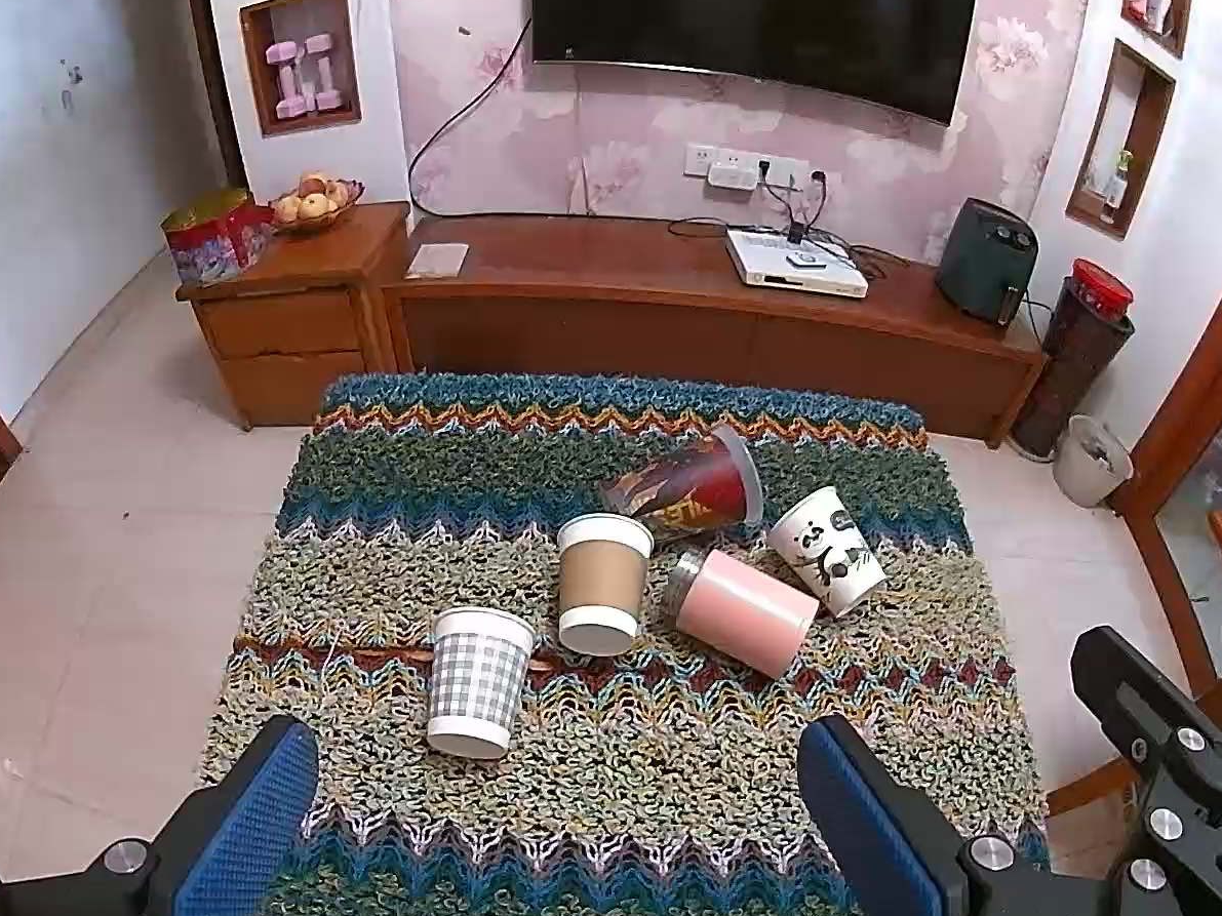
Would someone who claims the panda-print cup @ column 827, row 548 lies right of the image centre be mistaken?

no

If a tool sweeps the grey checked paper cup @ column 475, row 679 leftward in the camera image, does the grey checked paper cup @ column 475, row 679 get closer to the red printed cup @ column 688, row 484?

no

